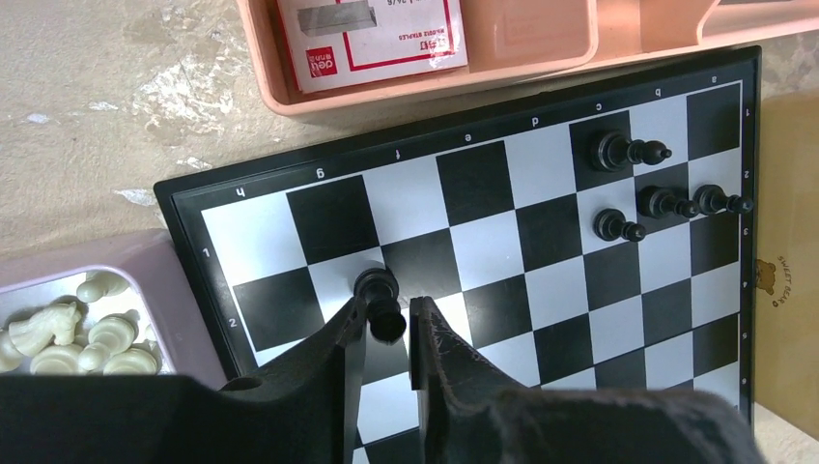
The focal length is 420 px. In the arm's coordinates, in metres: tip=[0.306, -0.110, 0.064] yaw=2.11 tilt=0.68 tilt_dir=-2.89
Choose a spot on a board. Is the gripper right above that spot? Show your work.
Board: at (456, 198)
Spot straight below the gripper: (393, 306)
Offset right in the picture: about 0.034 m
Offset up in the picture: about 0.035 m
Picture right, in the arm's axes = (cos(yaw), sin(yaw)) = (cos(2.11), sin(2.11)) = (-0.513, 0.858)
Picture up, in the arm's axes = (-sin(yaw), cos(yaw)) = (-0.858, -0.513)
Move = offset right * picture right + offset up * picture up = 0.034 * (-0.513, 0.858) + 0.035 * (-0.858, -0.513) = (-0.047, 0.011) m
Goal = tip + move = (0.306, -0.110) + (-0.047, 0.011) = (0.259, -0.099) m
Length of the move = sqrt((-0.047)^2 + 0.011^2) = 0.048 m
Lined up (within 0.02 m)? 0.048 >= 0.02, so no
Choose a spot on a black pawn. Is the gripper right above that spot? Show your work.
Black pawn: at (612, 227)
Spot straight below the gripper: (393, 306)
Offset right in the picture: about 0.108 m
Offset up in the picture: about 0.021 m
Picture right, in the arm's axes = (cos(yaw), sin(yaw)) = (cos(2.11), sin(2.11)) = (-0.513, 0.858)
Picture up, in the arm's axes = (-sin(yaw), cos(yaw)) = (-0.858, -0.513)
Move = offset right * picture right + offset up * picture up = 0.108 * (-0.513, 0.858) + 0.021 * (-0.858, -0.513) = (-0.073, 0.082) m
Goal = tip + move = (0.306, -0.110) + (-0.073, 0.082) = (0.233, -0.028) m
Length of the move = sqrt((-0.073)^2 + 0.082^2) = 0.110 m
Lined up (within 0.02 m)? 0.110 >= 0.02, so no
